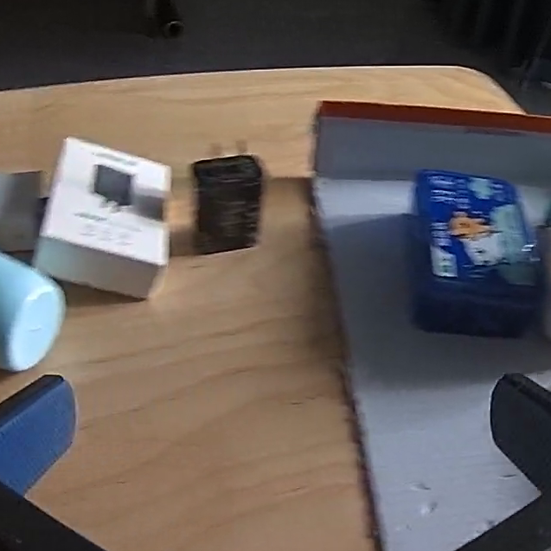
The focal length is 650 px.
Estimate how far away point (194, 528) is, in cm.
22.0
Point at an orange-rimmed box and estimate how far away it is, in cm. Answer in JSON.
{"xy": [496, 124], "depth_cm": 36.8}
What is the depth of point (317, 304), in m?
0.310
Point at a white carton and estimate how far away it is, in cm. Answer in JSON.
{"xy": [107, 227], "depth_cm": 28.7}
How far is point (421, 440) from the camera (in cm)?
25.6
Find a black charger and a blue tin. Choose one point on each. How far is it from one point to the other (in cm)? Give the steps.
Black charger: pixel (228, 206), depth ≈ 31.2 cm
Blue tin: pixel (472, 240), depth ≈ 30.1 cm
Offset in the image plane ≈ 11.8 cm
Depth offset = 31.2 - 30.1 = 1.1 cm
Total distance = √(offset in the image plane² + depth offset²) = √(11.8² + 1.1²) = 11.9 cm
